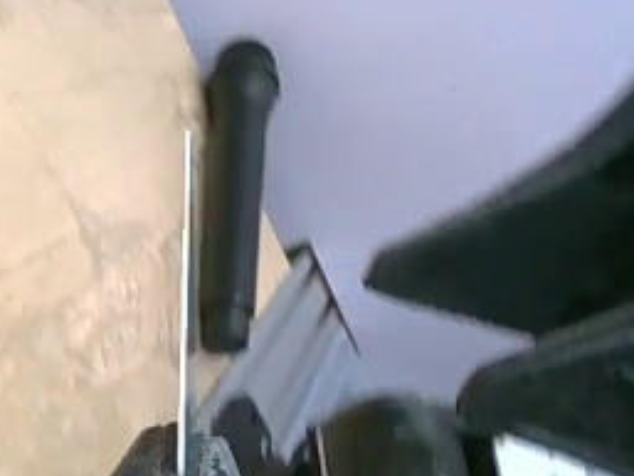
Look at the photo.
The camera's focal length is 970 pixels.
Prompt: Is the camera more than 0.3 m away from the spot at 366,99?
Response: Yep

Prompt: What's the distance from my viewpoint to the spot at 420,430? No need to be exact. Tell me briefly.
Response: Maybe 0.40 m.

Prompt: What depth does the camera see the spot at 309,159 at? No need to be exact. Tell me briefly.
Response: About 0.69 m from the camera.

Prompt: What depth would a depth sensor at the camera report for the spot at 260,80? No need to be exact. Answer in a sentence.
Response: It's roughly 0.64 m from the lens.

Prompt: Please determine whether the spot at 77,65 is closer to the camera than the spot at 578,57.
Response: Yep

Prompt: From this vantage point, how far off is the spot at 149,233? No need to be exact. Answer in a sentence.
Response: I'd estimate 0.53 m.

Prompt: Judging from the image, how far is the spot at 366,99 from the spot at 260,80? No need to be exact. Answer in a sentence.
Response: I'd say 0.08 m.

